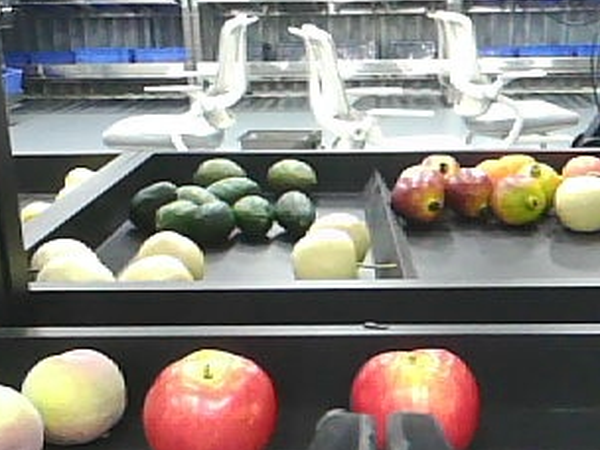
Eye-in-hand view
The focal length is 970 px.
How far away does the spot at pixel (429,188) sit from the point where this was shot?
Around 140.5 cm.
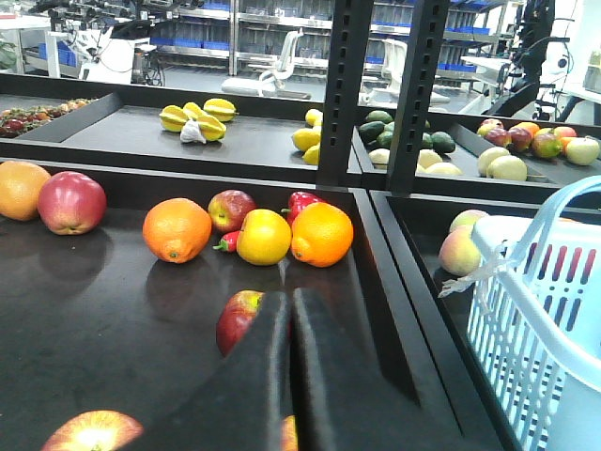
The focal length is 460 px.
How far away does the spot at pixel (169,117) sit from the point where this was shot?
Around 131.4 cm.
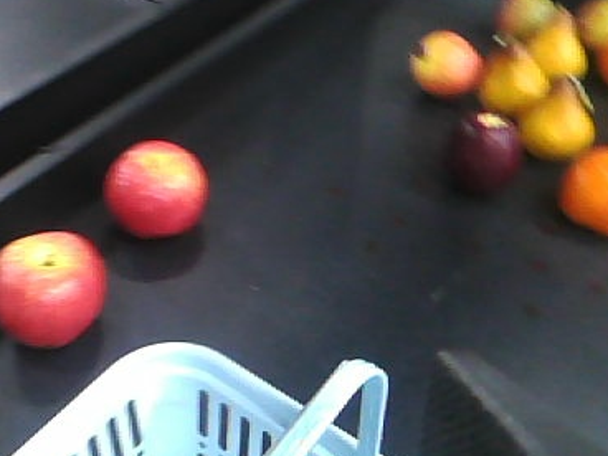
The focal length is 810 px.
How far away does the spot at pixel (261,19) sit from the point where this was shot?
Around 103.1 cm.
